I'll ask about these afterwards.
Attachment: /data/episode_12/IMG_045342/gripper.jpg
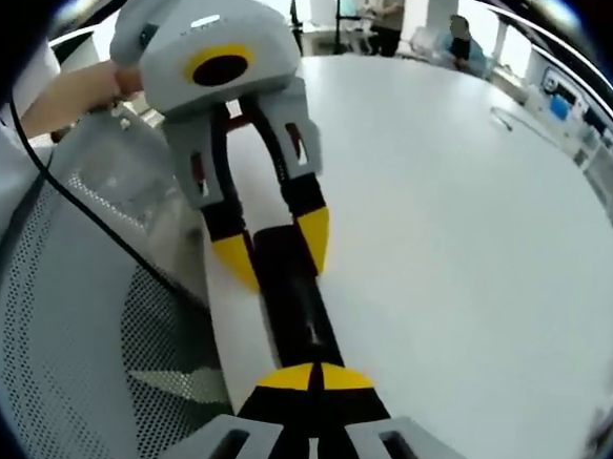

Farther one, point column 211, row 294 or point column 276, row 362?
point column 211, row 294
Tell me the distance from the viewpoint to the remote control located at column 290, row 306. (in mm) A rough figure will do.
about 127 millimetres
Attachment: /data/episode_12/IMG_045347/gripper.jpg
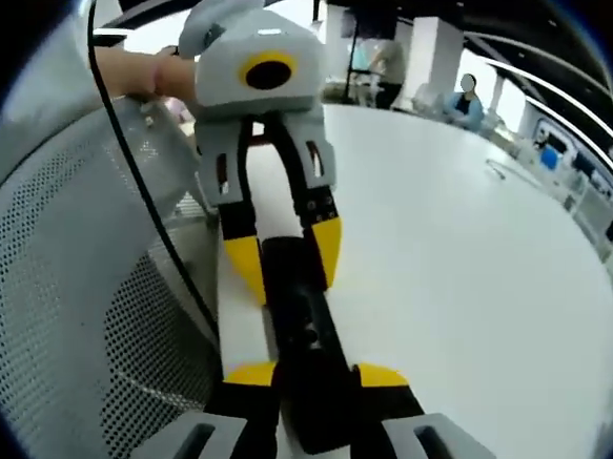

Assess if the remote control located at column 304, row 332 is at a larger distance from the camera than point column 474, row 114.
nope
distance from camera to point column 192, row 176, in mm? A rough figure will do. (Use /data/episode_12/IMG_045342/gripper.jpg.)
about 115 millimetres
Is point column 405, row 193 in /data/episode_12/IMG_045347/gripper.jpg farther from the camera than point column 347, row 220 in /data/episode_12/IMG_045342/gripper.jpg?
yep
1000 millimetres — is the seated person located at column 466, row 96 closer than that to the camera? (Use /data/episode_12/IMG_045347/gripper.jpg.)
nope
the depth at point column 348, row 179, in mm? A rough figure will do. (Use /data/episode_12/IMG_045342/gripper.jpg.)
about 209 millimetres
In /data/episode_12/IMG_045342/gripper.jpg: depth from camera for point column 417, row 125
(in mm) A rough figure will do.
about 270 millimetres
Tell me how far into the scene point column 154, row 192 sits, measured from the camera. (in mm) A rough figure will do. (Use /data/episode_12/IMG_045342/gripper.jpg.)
about 197 millimetres
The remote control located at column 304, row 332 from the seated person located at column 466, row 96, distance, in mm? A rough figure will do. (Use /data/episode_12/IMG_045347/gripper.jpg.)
about 2637 millimetres
